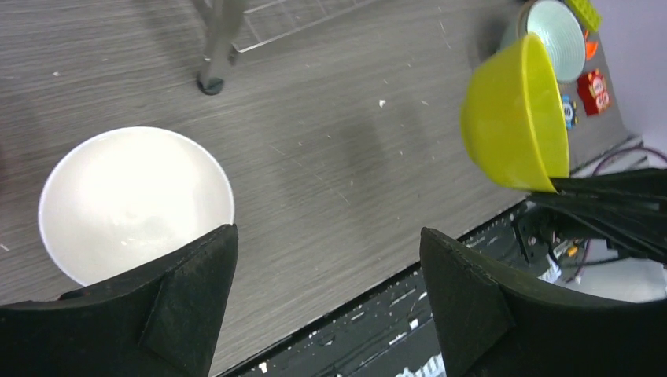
Question: Find the depth of the spot at pixel column 534, row 280. Tell me briefly.
Answer: I'd say 8.4 cm.

Question: Find the distance between the spot at pixel column 431, row 316 and the camera. Tell me briefly.
Answer: It's roughly 40.5 cm from the lens.

Question: How far back from the lens is the spot at pixel column 365, row 358? Tell me briefly.
Answer: I'd estimate 36.5 cm.

Question: Determine whether the spot at pixel column 75, row 254 is positioned at a distance of less than 10 cm from the camera.
Answer: no

Question: What is the depth value of the spot at pixel column 566, row 294? Tell me briefly.
Answer: 7.1 cm, roughly.

Question: How far away does the spot at pixel column 548, row 20 sit from the point where this was shot? Tell me briefly.
Answer: Around 45.3 cm.

Question: distance from the spot at pixel column 534, row 280 to the spot at pixel column 431, row 316? Tell me briefly.
Answer: It's about 35.2 cm.

Question: how far is it the spot at pixel column 548, row 20 to the spot at pixel column 75, row 254
Tell me briefly.
Answer: About 58.2 cm, straight-line.

